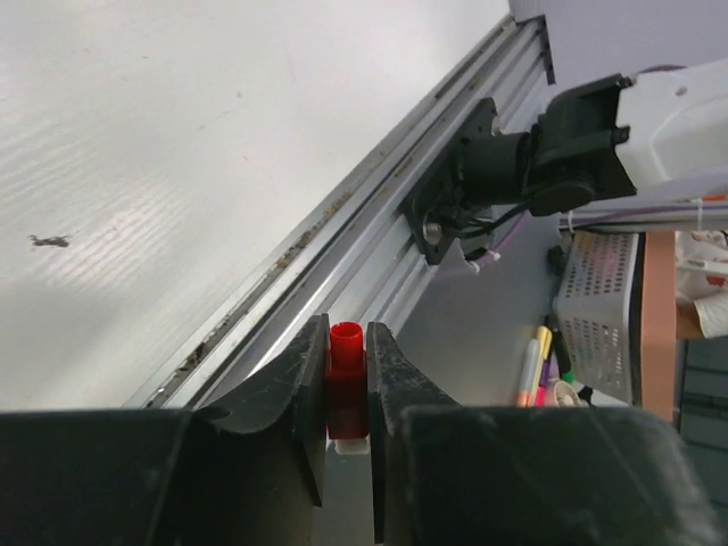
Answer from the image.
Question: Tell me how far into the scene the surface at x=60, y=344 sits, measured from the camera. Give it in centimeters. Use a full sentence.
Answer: The z-distance from the camera to the surface at x=60, y=344 is 17.2 cm.

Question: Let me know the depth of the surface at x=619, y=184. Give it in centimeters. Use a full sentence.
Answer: The image puts the surface at x=619, y=184 at a depth of 31.8 cm.

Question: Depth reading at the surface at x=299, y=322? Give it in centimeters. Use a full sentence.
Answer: In camera coordinates, the surface at x=299, y=322 has a depth of 27.1 cm.

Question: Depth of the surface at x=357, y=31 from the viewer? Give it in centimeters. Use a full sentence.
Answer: The distance from the camera to the surface at x=357, y=31 is 29.9 cm.

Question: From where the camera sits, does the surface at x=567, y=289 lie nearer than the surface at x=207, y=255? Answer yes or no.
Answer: no

